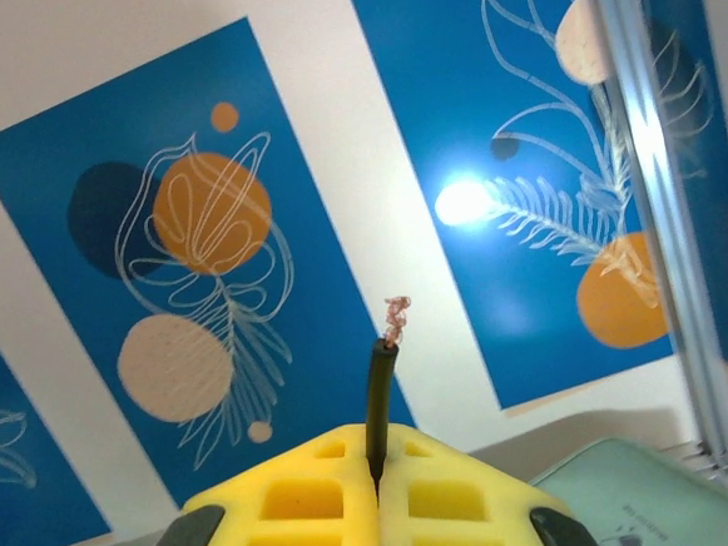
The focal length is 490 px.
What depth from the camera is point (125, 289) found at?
698mm

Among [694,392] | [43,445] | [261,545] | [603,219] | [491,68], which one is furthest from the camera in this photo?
[43,445]

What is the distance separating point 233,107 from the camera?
624mm

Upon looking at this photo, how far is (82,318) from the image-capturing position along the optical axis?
0.713m

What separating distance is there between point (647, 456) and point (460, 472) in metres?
0.627

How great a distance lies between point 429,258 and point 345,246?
11.4 centimetres

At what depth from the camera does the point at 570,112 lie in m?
0.600

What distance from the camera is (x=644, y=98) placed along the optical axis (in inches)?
22.16

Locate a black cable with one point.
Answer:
(380, 396)

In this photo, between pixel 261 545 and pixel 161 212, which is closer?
pixel 261 545

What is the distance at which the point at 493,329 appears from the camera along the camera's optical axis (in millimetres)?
681

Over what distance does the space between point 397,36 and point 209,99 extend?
24.6 cm

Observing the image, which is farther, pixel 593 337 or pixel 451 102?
pixel 593 337

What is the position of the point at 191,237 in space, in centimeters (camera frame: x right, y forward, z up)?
(-23.5, 67.2, 4.9)

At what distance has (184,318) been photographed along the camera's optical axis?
2.308ft

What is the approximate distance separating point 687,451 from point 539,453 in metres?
0.208

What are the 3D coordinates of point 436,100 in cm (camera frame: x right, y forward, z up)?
(9.0, 60.7, 21.3)

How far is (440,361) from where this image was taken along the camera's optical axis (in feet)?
2.292
